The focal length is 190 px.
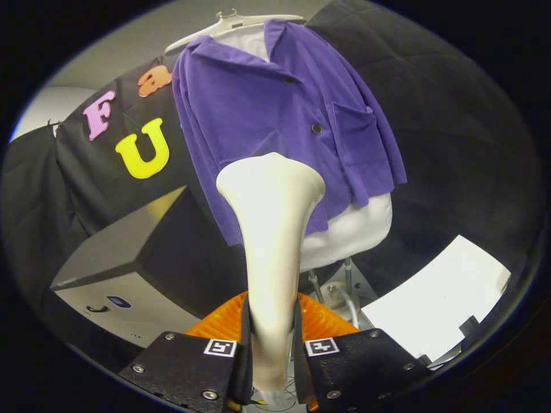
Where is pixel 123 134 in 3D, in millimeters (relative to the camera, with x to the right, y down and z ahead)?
(-810, -460, 688)

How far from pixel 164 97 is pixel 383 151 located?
102.2 cm

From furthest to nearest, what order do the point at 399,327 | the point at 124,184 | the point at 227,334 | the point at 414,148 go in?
the point at 124,184
the point at 414,148
the point at 399,327
the point at 227,334

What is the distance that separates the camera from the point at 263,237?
12.2 cm

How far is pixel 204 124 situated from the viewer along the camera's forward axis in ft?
0.98

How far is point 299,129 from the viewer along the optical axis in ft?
0.98

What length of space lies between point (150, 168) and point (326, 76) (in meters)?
0.90

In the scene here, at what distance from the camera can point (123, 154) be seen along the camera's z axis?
72.0 cm

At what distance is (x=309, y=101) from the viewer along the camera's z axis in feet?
0.91

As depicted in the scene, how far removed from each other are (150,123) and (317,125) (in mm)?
894

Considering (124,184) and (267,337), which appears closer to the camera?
(267,337)

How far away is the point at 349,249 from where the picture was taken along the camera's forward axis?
37.2 cm

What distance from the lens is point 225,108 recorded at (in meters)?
0.29

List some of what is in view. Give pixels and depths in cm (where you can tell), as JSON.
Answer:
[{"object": "white hanger", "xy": [233, 26]}, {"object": "corduroy jacket", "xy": [264, 115], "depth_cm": 29.7}, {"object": "silver-grey box", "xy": [127, 281]}, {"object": "white shirt", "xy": [350, 229], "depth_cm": 35.0}, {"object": "garment steamer", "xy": [270, 229], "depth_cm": 12.3}, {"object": "white sheet", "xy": [437, 298]}]

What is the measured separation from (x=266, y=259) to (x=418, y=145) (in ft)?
2.51

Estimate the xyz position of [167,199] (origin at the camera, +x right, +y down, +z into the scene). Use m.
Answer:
(-0.218, -0.017, 0.338)

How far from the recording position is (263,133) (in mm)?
309

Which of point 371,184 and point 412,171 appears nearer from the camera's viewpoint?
point 371,184
